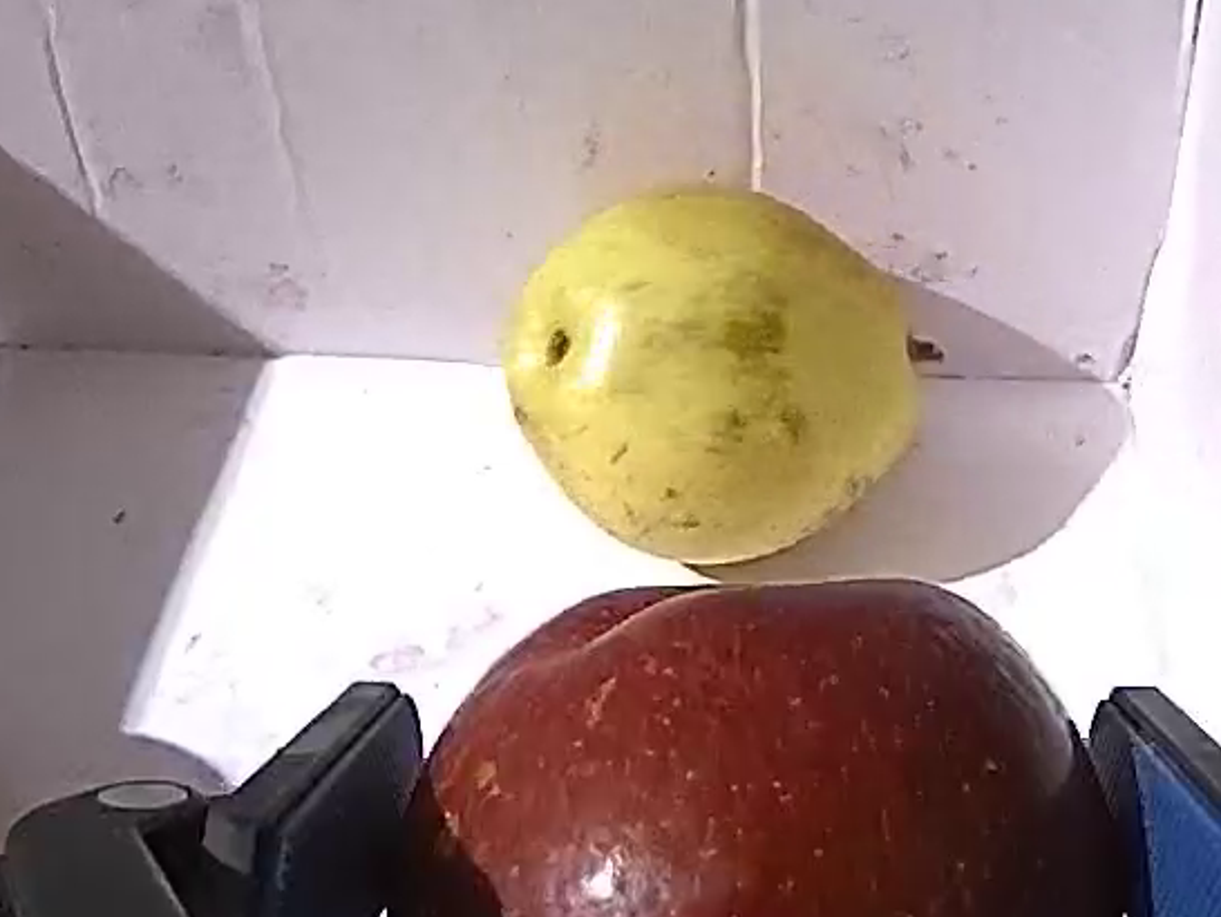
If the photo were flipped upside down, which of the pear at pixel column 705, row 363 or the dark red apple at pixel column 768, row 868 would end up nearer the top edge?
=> the dark red apple
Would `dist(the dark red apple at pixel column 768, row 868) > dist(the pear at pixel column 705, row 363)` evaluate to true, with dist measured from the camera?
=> no
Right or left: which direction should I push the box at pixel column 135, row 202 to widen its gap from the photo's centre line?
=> left
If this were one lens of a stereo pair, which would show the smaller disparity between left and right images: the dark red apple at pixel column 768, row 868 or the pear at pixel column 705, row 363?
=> the pear
